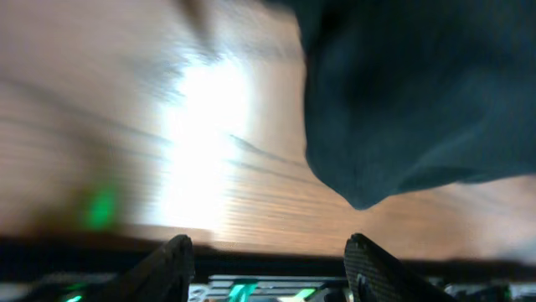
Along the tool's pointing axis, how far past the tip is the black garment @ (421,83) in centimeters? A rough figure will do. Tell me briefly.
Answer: Still 7cm.
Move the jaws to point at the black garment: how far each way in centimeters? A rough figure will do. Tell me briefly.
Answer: Roughly 8cm right and 4cm up.
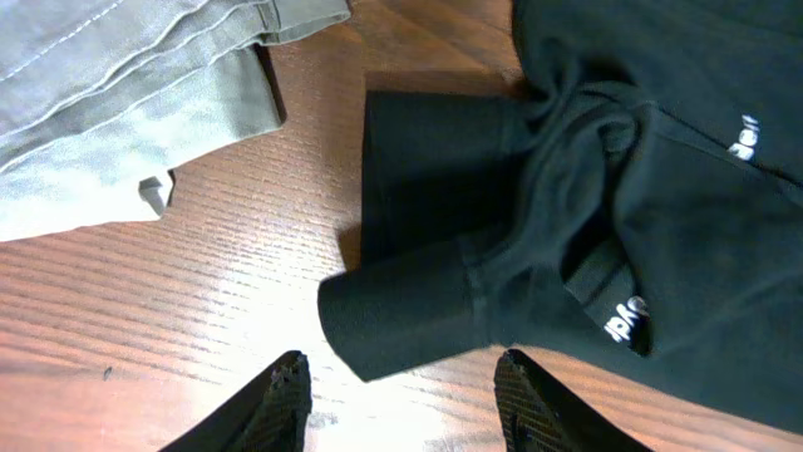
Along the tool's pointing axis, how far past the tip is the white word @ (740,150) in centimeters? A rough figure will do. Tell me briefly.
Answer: Still 13cm.
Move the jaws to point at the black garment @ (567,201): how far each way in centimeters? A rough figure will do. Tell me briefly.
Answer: Roughly 8cm right and 0cm up.
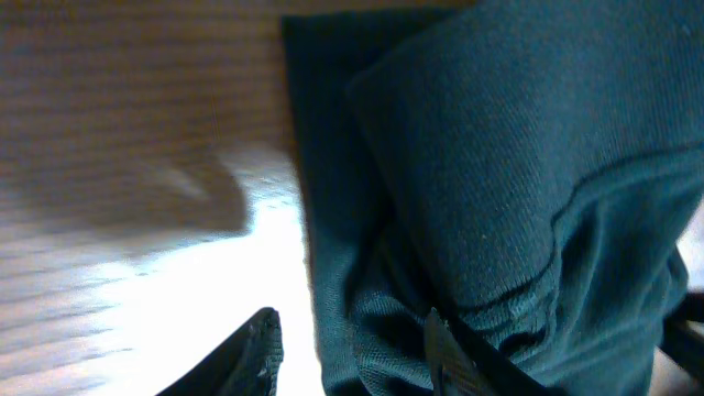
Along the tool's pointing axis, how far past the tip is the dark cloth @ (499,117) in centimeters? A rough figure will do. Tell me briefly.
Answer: Still 4cm.
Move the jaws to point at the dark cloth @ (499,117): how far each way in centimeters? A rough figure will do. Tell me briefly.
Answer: Roughly 5cm right and 5cm up.
